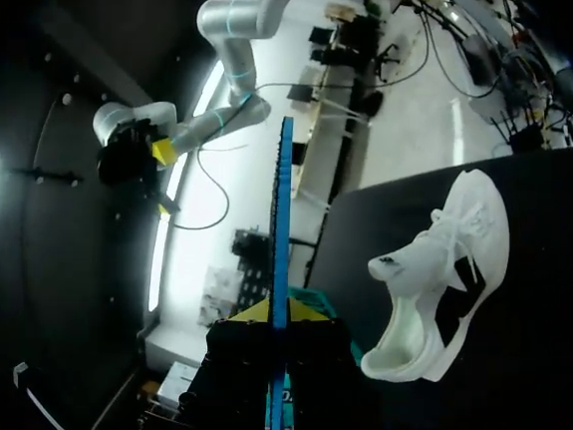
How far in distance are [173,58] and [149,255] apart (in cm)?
323.2

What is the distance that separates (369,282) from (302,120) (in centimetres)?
323.3

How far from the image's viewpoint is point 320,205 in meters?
3.278

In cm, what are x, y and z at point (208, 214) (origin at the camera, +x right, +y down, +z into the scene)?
(-121.5, -1.9, 314.1)

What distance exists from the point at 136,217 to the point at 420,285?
373.7 cm

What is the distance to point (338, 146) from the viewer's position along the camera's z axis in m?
3.335

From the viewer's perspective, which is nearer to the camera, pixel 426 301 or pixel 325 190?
pixel 426 301

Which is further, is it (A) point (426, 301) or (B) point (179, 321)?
(B) point (179, 321)

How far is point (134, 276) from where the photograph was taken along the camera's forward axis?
2.900 metres

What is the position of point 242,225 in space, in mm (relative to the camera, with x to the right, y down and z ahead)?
(-666, 166, 3153)

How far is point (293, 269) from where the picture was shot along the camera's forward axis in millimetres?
3253

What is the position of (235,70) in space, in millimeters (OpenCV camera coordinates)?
(-145, -424, 497)

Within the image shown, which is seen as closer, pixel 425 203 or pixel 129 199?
pixel 425 203

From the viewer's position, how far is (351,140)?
3.304 metres

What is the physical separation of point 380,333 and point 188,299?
11.866 ft

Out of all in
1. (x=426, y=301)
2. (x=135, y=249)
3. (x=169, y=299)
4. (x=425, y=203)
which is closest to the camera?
(x=426, y=301)

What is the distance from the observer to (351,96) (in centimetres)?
334.3

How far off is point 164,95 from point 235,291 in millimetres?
3346

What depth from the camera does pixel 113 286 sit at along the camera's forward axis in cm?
242.7

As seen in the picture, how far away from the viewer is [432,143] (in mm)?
1271

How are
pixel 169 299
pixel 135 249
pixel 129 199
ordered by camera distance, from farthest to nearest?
pixel 169 299 → pixel 135 249 → pixel 129 199

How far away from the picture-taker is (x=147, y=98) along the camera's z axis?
2008 millimetres

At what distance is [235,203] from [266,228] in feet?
2.023
